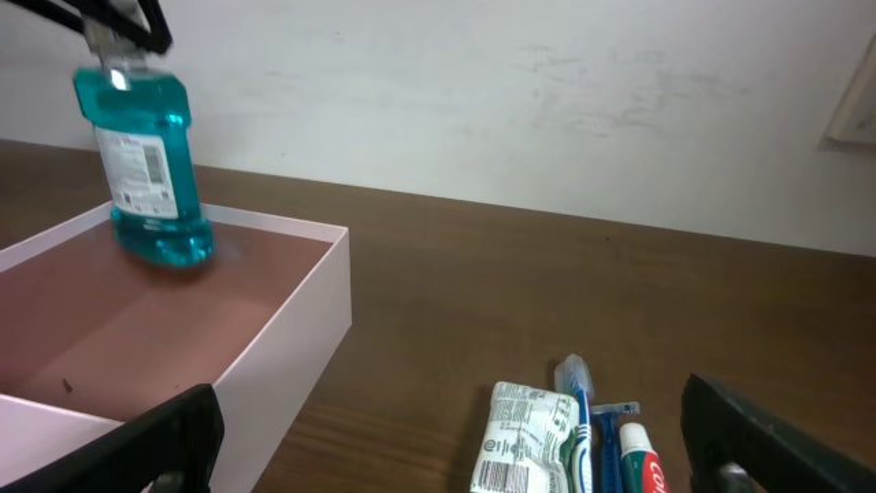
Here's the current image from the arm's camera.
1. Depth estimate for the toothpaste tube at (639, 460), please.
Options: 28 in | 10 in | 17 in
10 in
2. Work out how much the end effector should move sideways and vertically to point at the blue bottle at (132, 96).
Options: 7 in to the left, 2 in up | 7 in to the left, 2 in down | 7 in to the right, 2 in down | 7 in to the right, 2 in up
7 in to the left, 2 in up
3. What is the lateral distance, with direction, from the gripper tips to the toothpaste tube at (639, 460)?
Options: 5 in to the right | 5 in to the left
5 in to the right
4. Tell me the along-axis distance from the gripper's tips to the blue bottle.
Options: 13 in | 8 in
8 in
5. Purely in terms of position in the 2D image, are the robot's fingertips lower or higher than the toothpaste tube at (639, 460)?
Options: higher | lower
higher
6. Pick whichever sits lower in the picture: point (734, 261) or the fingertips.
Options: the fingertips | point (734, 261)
the fingertips
